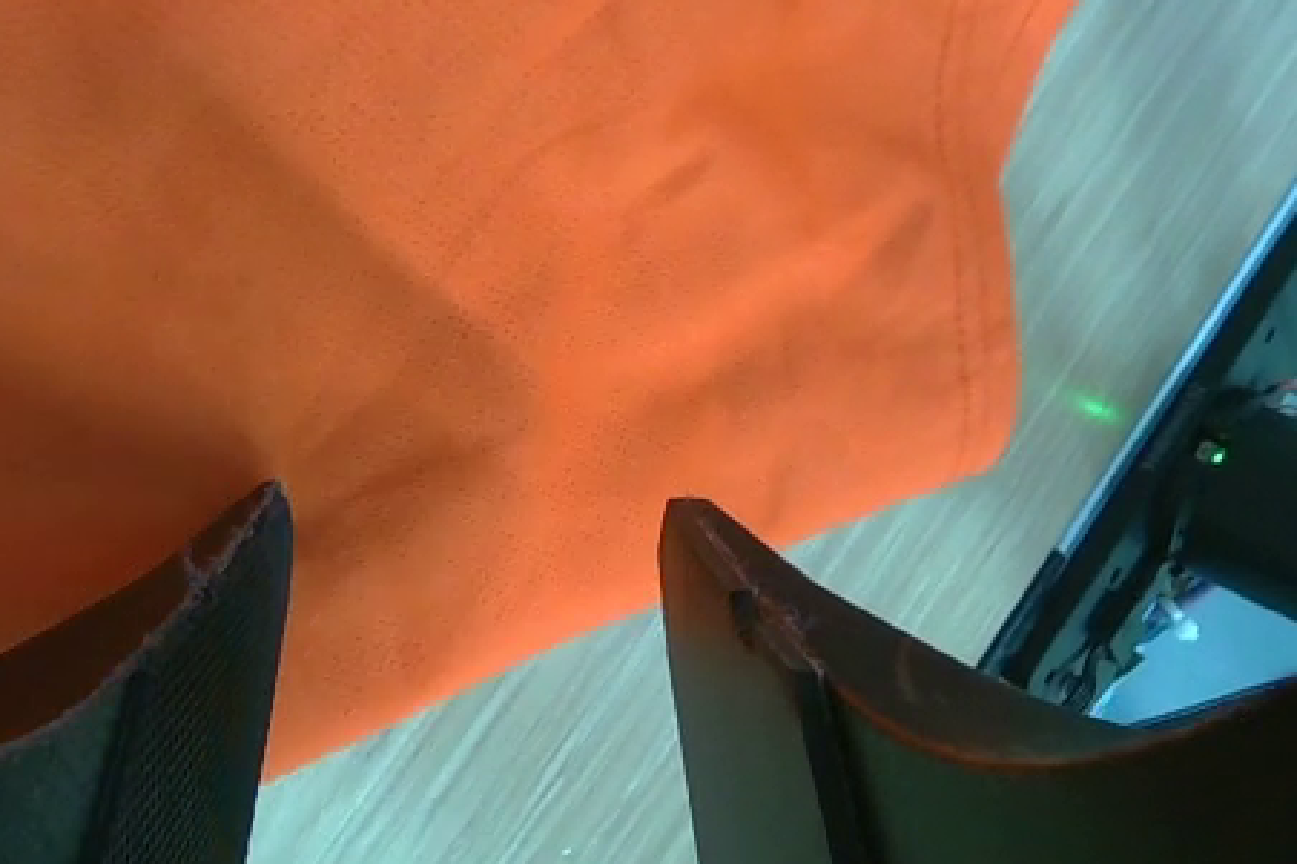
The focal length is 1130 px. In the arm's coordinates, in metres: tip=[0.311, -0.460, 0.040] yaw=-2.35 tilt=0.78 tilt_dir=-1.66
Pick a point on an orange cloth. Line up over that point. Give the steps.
Orange cloth: at (437, 101)
Spot straight below the gripper: (414, 459)
Error right in the picture ≈ 0.005 m
Error up in the picture ≈ 0.050 m
Picture right, in the arm's axes = (cos(yaw), sin(yaw)) = (cos(-2.35), sin(-2.35)) = (-0.703, -0.711)
Picture up, in the arm's axes = (-sin(yaw), cos(yaw)) = (0.711, -0.703)
Move = error right · picture right + error up · picture up = 0.005 · (-0.703, -0.711) + 0.050 · (0.711, -0.703) = (0.032, -0.039) m
Goal = tip + move = (0.311, -0.460) + (0.032, -0.039) = (0.343, -0.499) m
Distance to move = √(0.032² + (-0.039)²) = 0.050 m
Already lined up (within 0.02 m)? 0.050 ≥ 0.02, so no
